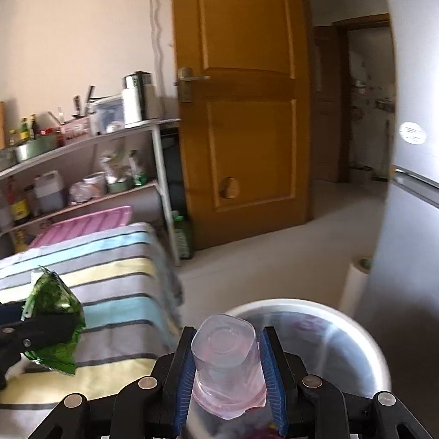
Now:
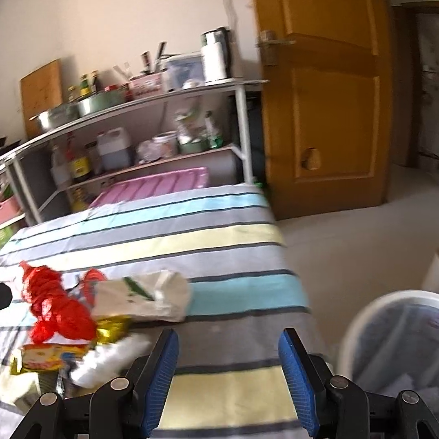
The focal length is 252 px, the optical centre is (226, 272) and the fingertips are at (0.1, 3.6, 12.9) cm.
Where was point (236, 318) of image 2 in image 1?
[96, 330]
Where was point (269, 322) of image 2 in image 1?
[116, 332]
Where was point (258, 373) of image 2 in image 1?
[104, 367]
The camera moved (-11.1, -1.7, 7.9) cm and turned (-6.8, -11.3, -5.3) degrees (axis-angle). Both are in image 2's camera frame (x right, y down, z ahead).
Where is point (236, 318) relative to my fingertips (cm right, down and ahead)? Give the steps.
Match in image 1: (96, 330)
Lens distortion: too large to triangulate
Depth ≈ 22.1 cm
Right of the camera = (x - centre x) * depth / focal length = (236 - 226) * 22.1 / 252 = 0.9 cm
Down from the camera = (y - centre y) * depth / focal length = (318 - 272) * 22.1 / 252 = 4.0 cm
Offset = (right, down, depth) - fingertips = (0.9, 4.0, 22.1) - (0.1, 3.6, 12.9) = (0.8, 0.4, 9.2) cm
Between the fingers? no
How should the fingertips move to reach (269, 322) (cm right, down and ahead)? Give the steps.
Match in image 1: (116, 332)
Lens distortion: too large to triangulate
Depth ≈ 21.4 cm
Right of the camera = (x - centre x) * depth / focal length = (269 - 226) * 21.4 / 252 = 3.7 cm
Down from the camera = (y - centre y) * depth / focal length = (322 - 272) * 21.4 / 252 = 4.2 cm
Offset = (right, down, depth) - fingertips = (3.7, 4.2, 21.4) - (0.1, 3.6, 12.9) = (3.6, 0.6, 8.5) cm
Between the fingers? no
